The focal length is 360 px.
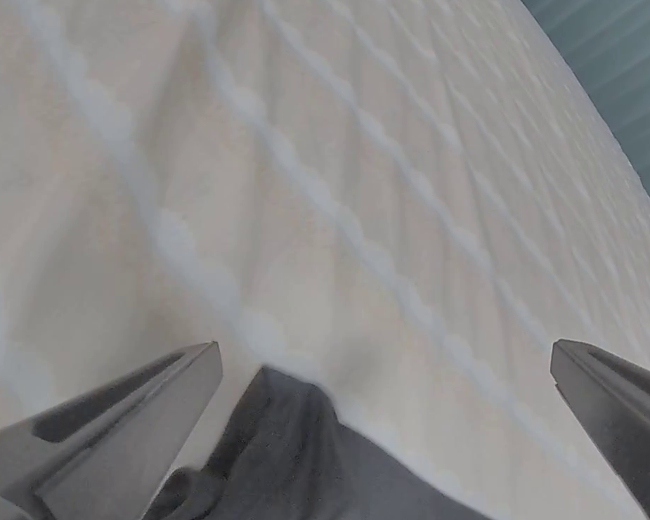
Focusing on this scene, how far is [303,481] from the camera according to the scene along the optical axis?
147 mm

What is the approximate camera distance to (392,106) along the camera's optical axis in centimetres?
25.9

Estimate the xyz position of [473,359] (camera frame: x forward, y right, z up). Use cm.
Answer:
(23.3, 9.7, -7.0)

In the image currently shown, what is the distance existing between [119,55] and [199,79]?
44 mm

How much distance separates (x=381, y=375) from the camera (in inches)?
7.62

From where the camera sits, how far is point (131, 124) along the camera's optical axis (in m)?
0.135

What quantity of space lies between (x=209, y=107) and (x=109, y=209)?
77mm

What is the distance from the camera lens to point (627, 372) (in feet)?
0.209

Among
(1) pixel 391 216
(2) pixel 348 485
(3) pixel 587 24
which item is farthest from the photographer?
(3) pixel 587 24

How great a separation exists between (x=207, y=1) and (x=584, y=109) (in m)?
0.898

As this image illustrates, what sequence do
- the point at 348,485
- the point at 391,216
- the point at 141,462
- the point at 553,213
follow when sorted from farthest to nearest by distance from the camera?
the point at 553,213
the point at 391,216
the point at 348,485
the point at 141,462

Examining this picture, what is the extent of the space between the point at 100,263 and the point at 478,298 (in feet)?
0.756

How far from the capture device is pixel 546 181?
1.269 ft

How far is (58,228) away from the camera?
0.381ft

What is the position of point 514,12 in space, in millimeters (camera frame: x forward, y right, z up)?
(631, 429, 555)

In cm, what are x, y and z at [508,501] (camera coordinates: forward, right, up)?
(21.4, 11.5, -17.1)

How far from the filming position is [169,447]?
84mm

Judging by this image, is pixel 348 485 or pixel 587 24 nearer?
pixel 348 485

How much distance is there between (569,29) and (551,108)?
84.3cm

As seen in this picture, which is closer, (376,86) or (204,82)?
(204,82)

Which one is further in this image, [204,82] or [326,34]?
[326,34]

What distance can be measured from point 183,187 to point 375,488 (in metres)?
0.164

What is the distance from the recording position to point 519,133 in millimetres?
386
